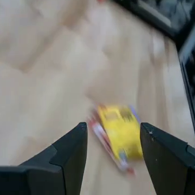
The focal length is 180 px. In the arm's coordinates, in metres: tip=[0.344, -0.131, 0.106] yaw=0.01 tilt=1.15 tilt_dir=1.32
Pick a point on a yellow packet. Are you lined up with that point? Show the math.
Yellow packet: pixel (119, 133)
Going straight down, the gripper lands at: (55, 178)
Error right in the picture: about 0.073 m
Error up in the picture: about 0.064 m
Picture right, in the arm's axes = (cos(yaw), sin(yaw)) = (cos(0.01), sin(0.01)) = (1.000, 0.010)
Picture up, in the arm's axes = (-sin(yaw), cos(yaw)) = (-0.010, 1.000)
Move = error right * picture right + error up * picture up = 0.073 * (1.000, 0.010) + 0.064 * (-0.010, 1.000) = (0.072, 0.065) m
New position = tip + move = (0.344, -0.131) + (0.072, 0.065) = (0.416, -0.066) m
Length of the move = sqrt(0.072^2 + 0.065^2) = 0.097 m
Lined up (within 0.02 m)? 0.097 >= 0.02, so no
